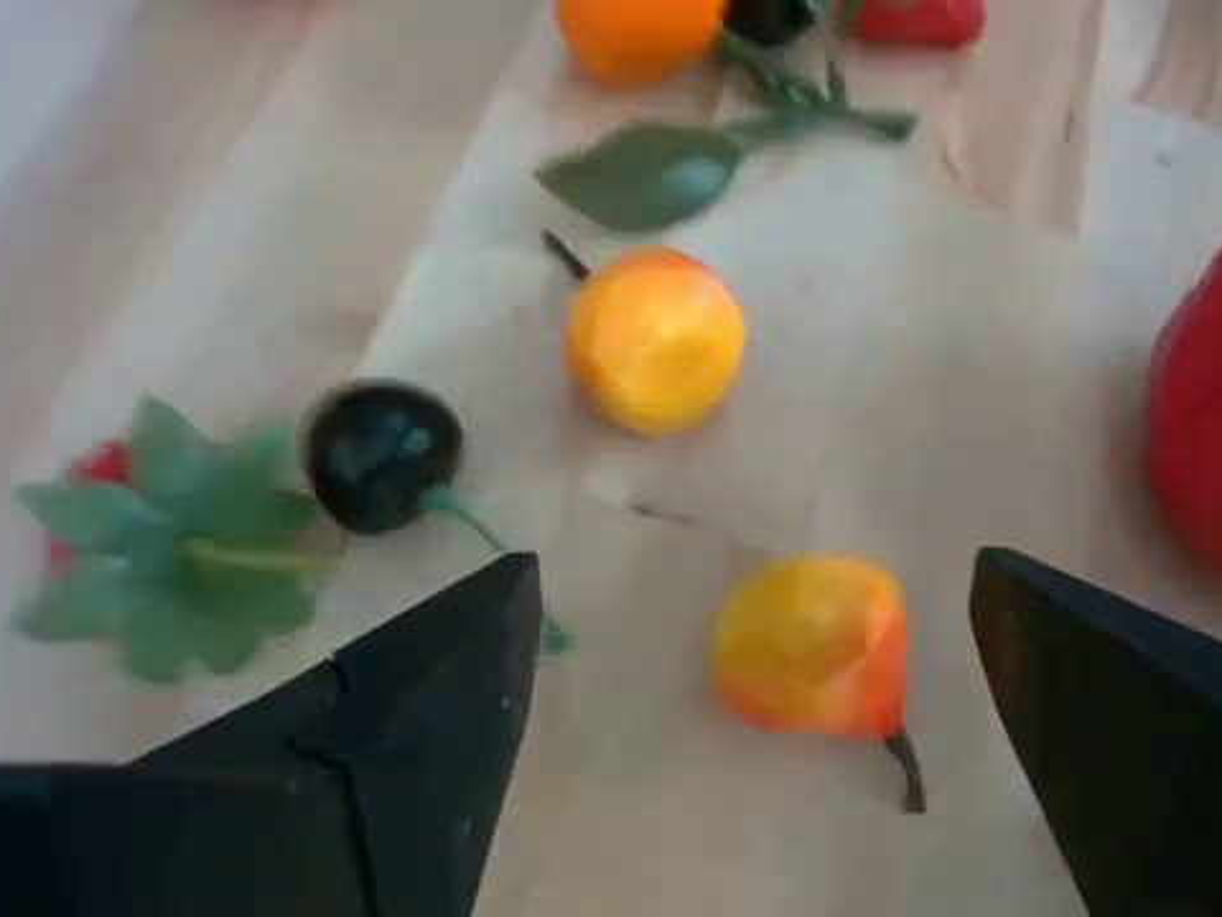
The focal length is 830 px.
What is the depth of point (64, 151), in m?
0.159
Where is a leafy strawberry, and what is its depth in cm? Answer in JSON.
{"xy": [156, 533], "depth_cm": 11.1}
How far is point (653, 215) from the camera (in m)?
0.167
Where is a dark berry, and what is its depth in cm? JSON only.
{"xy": [380, 452], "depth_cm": 12.7}
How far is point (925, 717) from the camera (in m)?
0.142
